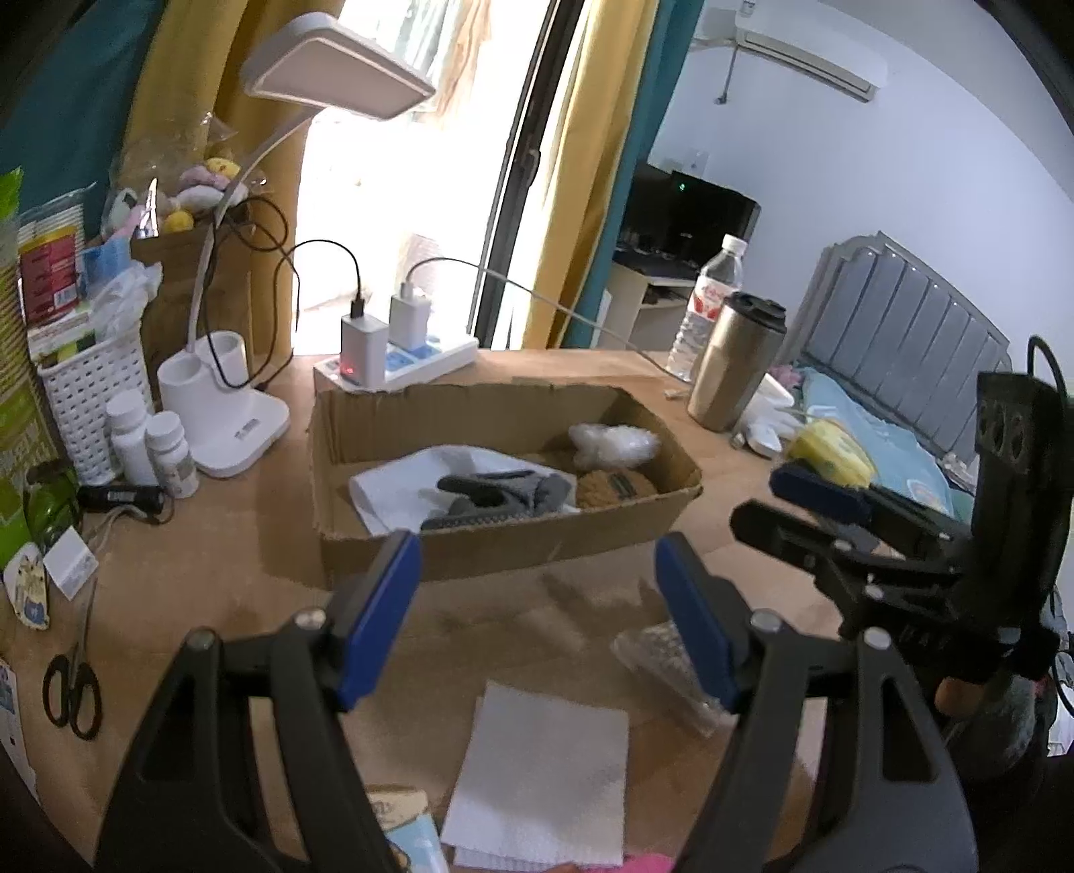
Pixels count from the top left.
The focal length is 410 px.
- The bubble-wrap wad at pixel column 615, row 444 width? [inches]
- approx. 1.4in
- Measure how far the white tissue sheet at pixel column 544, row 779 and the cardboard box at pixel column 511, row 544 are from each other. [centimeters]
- approx. 13.8cm
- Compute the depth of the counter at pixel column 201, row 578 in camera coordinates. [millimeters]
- approx. 186mm
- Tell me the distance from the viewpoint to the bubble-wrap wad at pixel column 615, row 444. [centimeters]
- approx. 30.9cm
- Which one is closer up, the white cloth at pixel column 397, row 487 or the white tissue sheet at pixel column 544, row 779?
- the white tissue sheet
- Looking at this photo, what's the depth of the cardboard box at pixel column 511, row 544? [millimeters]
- approx. 233mm
